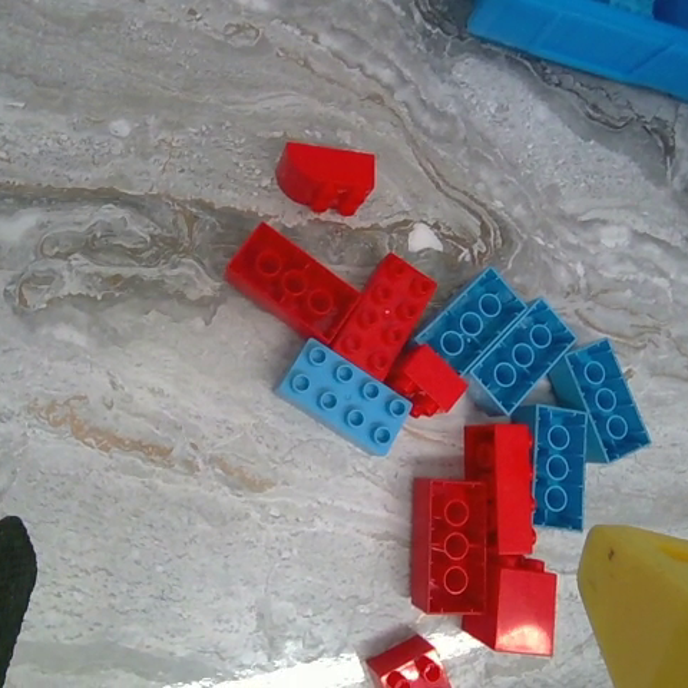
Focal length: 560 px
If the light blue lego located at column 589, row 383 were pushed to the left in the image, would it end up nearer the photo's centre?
yes
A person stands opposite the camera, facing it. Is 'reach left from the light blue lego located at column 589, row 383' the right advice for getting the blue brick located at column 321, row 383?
no
